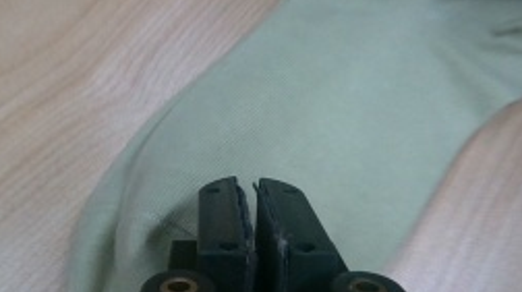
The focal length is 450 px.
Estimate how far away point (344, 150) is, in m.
0.136
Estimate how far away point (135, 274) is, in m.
0.107
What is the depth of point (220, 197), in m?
0.096
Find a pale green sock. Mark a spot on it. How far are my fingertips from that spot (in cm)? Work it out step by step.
Where the fingertips would meet: at (245, 229), depth ≈ 11.2 cm
Pale green sock: at (411, 40), depth ≈ 16.0 cm
Forward = object depth − fingertip depth = 16.0 − 11.2 = 4.8 cm
Right of the fingertips ≈ 6.4 cm
Down from the fingertips ≈ -6.5 cm
Straight-line distance = √(forward² + right² + down²) = √(4.8² + 6.4² + (-6.5)²) = 10.3 cm
